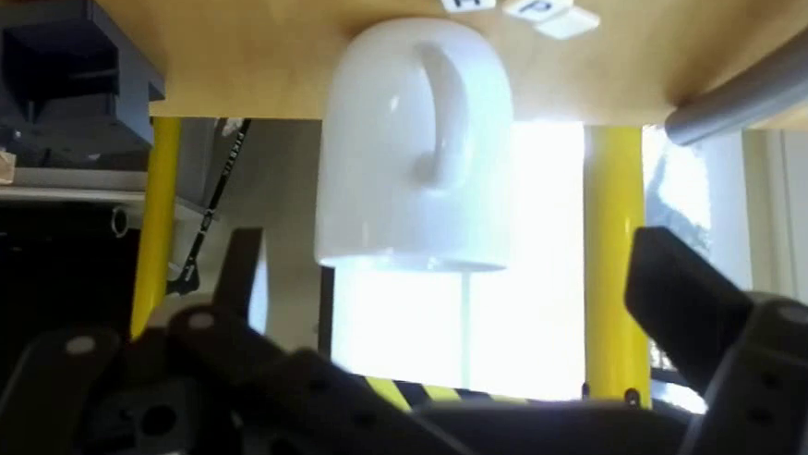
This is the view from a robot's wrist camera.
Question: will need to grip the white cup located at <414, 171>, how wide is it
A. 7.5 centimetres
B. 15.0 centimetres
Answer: A. 7.5 centimetres

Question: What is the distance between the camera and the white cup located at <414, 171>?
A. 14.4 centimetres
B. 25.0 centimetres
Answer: B. 25.0 centimetres

